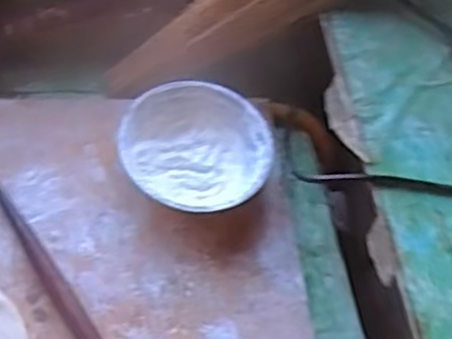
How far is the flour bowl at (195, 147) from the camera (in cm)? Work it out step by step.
Opposite edges: (116, 146), (275, 146)
Real size ≈ 18.0 cm
Size in the image = 275 - 116 = 159 px
Focal length ≈ 700 px
Distance = focal length * real size / size in the image = 700 * 18.0 / 159 = 79.2 cm
